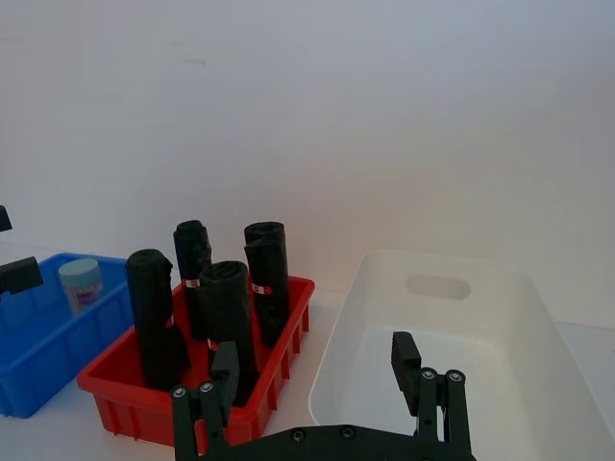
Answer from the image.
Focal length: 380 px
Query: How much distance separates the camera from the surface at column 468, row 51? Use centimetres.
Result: Somewhere near 43.9 cm.
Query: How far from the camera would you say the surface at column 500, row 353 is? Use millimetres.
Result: The camera is 453 mm from the surface at column 500, row 353.
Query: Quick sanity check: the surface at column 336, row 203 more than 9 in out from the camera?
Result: yep
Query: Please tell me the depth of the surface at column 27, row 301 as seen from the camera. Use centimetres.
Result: It's roughly 53.9 cm from the lens.
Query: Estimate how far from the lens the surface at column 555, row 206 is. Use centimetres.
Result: The camera is 47.4 cm from the surface at column 555, row 206.
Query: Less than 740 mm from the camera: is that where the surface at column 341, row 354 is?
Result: yep
